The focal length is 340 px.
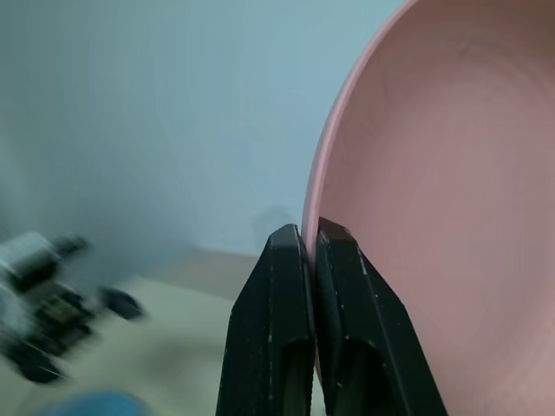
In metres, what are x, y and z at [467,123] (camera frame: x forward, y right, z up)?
(0.138, 0.078, 0.034)

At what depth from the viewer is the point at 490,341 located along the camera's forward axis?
14.6 cm

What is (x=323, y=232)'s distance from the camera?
0.08 meters

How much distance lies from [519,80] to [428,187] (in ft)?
0.22

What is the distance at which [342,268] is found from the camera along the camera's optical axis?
0.231 ft

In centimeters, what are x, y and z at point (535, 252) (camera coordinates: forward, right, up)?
(15.5, 11.9, -2.0)

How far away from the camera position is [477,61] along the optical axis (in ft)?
0.44

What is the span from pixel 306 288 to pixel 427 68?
99mm

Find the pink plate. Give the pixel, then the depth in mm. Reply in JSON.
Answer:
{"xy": [434, 199], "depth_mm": 130}

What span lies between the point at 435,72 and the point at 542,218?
0.289ft

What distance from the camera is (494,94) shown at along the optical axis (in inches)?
5.58

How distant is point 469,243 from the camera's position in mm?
139

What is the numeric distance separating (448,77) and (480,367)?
4.67 inches

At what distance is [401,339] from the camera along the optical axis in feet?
0.20

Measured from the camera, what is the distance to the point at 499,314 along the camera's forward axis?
149 millimetres
